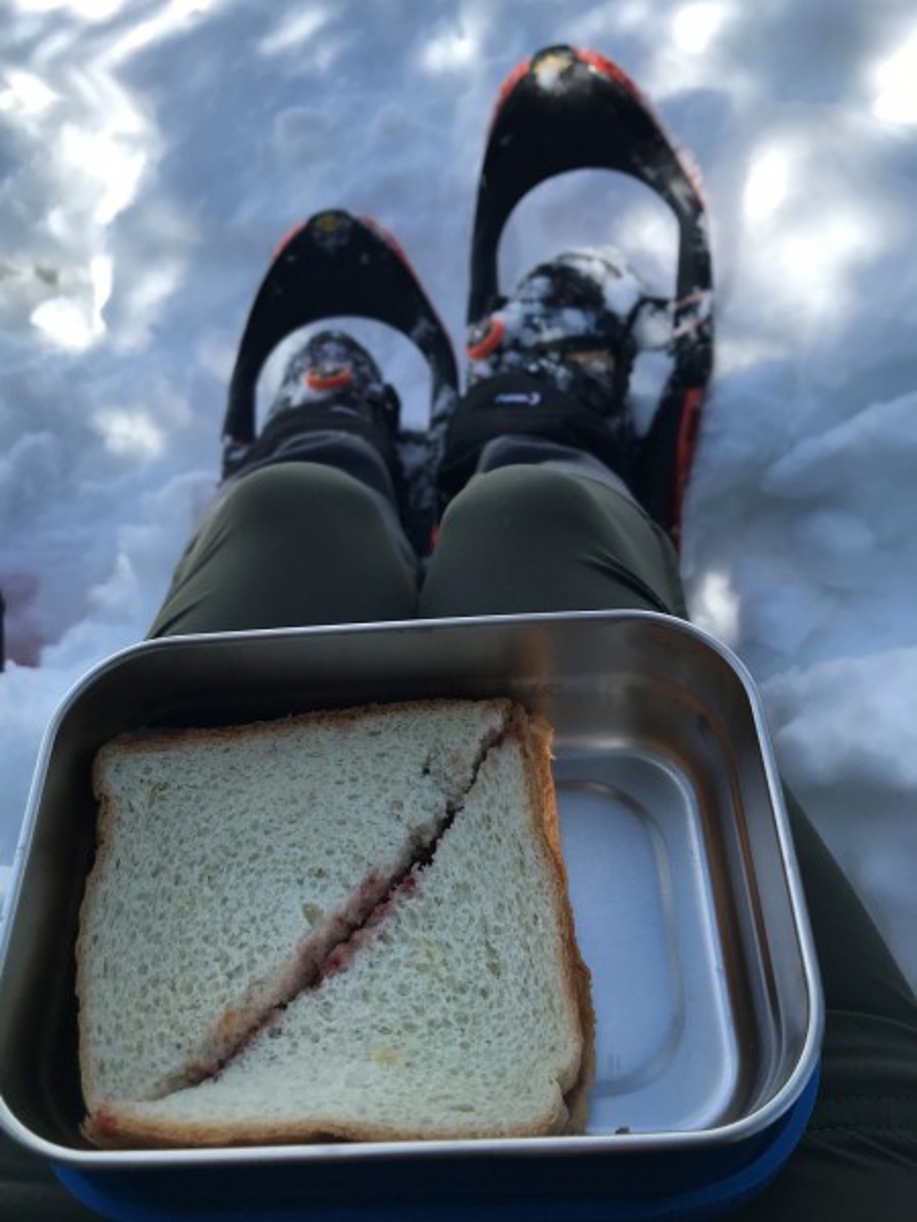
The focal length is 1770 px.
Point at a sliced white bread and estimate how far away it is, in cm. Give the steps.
Position in the image: (424, 1001)
Opposite edges: (115, 1143), (563, 882)
Size in the image = √((563 - 115)² + (1143 - 882)²) = 518 px
Physical size ≈ 11.9 cm
Distance = focal length · physical size / size in the image = 1770 · 11.9 / 518 = 40.7 cm
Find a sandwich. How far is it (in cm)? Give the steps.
Position in the image: (331, 933)
Opposite edges: (78, 958), (567, 909)
Size in the image = √((567 - 78)² + (958 - 909)²) = 491 px
Physical size ≈ 11.6 cm
Distance = focal length · physical size / size in the image = 1770 · 11.6 / 491 = 41.8 cm
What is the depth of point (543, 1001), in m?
0.418
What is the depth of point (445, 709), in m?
0.441
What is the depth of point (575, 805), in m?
0.472
